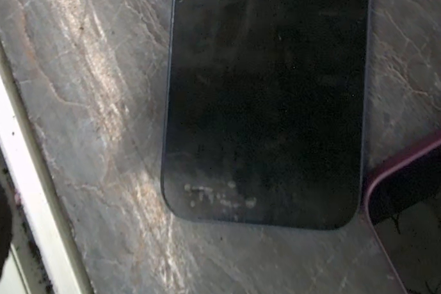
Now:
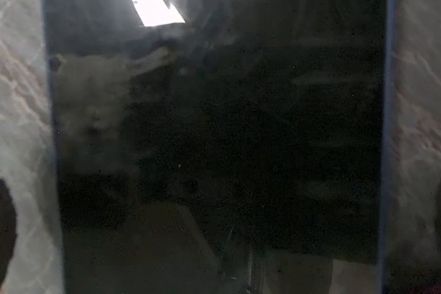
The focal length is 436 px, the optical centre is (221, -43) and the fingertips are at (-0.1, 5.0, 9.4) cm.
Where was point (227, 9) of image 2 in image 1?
out of view
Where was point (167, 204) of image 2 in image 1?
[238, 88]
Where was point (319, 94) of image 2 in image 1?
[332, 21]
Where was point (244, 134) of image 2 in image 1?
[288, 43]
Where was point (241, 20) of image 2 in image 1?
out of view
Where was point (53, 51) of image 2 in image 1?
out of view
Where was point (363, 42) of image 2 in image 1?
out of view
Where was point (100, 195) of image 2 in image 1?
[196, 81]
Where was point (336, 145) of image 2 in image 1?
[341, 53]
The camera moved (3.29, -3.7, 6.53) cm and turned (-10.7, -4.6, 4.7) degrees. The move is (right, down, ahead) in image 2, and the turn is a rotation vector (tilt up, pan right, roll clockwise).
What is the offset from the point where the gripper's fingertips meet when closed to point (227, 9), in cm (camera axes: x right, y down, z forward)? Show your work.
In image 1: out of view, so can't triangulate
Depth by eye ≈ 9.0 cm
Right of the camera = (x - centre x) · depth / focal length = (227 - 221) · 9.0 / 436 = 0.1 cm
Down from the camera = (y - centre y) · depth / focal length = (9 - (-43)) · 9.0 / 436 = 1.1 cm
Offset = (right, down, depth) - fingertips = (0.1, 1.1, 9.0) - (-0.1, 5.0, 9.4) = (0.2, -3.9, -0.4) cm
Between the fingers? no
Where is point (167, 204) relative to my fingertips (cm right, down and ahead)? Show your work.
In image 1: (238, 88)
Lens distortion: small
Corrected for the turn = (238, 88) rotated by (10.7, 4.6, -4.7) degrees = (279, 0)
Disparity in y = 0 - 204 = -204 px
Pixels from centre = 0 - (-43) = 43 px
Depth = (focal length · move down - pixels from centre · move ahead) / disparity = (436 · (-3.7) - 43 · 6.53) / (-204) = (-1613.2 - 280.79) / (-204) = -1893.99 / (-204) = 9.3 cm
Right of the camera ≈ -1.2 cm
Down from the camera ≈ 4.9 cm
Offset = (right, down, depth) - fingertips = (-1.2, 4.9, 9.3) - (-0.1, 5.0, 9.4) = (-1.1, -0.1, -0.1) cm
Between the fingers? yes
